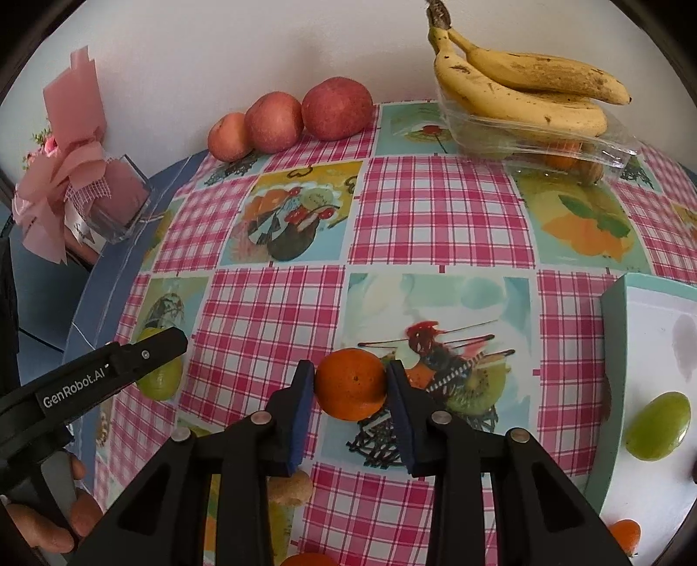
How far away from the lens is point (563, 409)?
101mm

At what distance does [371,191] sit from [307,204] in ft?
0.177

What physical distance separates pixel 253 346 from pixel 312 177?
15.6 centimetres

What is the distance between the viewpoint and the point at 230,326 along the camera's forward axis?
7.29 inches

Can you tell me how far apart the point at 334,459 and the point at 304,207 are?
18.6 cm

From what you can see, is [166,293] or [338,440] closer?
[338,440]

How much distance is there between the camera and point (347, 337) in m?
0.156

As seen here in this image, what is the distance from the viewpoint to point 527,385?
114 millimetres

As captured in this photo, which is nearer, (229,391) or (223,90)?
(229,391)

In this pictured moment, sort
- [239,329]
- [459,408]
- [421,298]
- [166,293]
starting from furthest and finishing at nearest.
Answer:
[166,293] → [239,329] → [421,298] → [459,408]

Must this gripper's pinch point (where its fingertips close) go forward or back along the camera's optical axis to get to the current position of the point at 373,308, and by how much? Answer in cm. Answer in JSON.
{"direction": "forward", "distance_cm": 2.9}

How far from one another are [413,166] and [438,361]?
159 millimetres

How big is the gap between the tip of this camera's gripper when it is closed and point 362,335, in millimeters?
30

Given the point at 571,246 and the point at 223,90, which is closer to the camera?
the point at 571,246

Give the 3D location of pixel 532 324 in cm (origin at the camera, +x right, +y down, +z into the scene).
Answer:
(10.5, 1.4, 12.5)

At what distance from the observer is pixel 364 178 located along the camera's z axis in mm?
207

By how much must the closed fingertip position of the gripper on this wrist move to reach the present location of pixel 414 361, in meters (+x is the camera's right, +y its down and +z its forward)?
(0.035, -0.003, 0.011)

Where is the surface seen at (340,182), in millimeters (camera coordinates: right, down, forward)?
(-6, -100, 213)

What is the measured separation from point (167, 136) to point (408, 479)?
600mm

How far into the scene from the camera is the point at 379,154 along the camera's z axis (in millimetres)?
223

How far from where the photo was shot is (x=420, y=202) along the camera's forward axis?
0.585 feet

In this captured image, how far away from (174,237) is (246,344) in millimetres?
192

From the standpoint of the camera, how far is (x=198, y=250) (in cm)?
23.4

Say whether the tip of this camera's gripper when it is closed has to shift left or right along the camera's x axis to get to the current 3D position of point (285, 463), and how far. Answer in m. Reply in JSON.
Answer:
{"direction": "left", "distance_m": 0.018}

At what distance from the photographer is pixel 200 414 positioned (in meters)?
0.162

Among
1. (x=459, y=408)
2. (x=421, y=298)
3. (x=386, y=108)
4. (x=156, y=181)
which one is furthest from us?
(x=156, y=181)

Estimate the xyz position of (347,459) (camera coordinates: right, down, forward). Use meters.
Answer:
(0.000, 0.087, 0.127)
